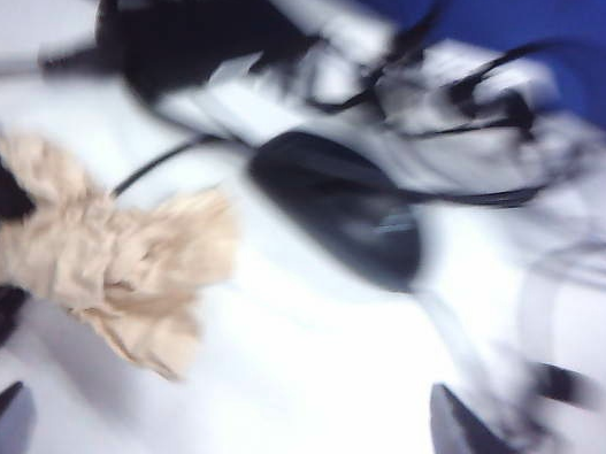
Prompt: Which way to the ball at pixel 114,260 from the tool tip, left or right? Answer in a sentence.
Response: Pretty sure it's left.

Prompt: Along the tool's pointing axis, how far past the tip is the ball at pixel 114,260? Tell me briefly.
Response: 100 mm in the pointing direction.

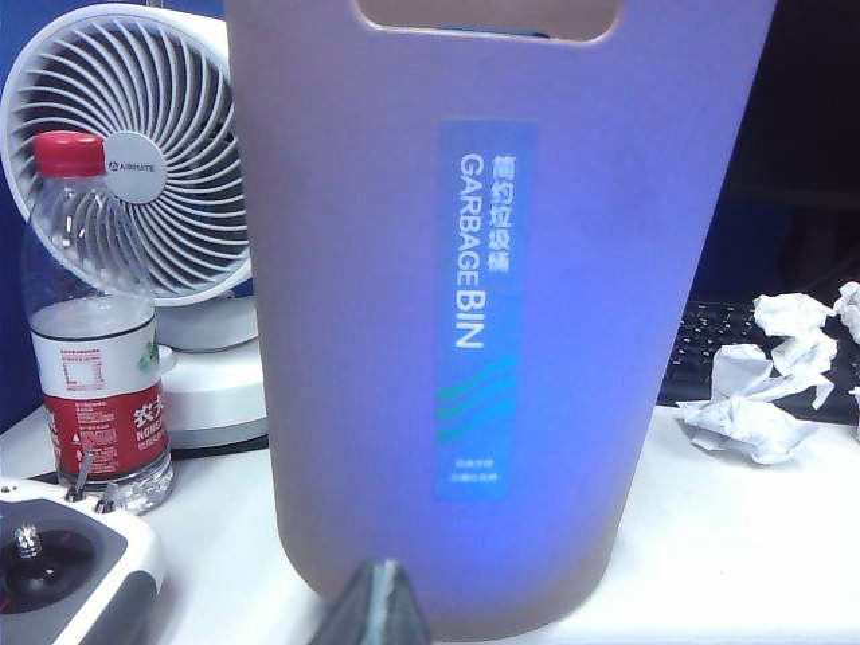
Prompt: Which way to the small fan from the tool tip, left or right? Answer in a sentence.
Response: Pretty sure it's left.

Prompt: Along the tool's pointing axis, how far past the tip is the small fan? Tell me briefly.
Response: 328 mm in the pointing direction.

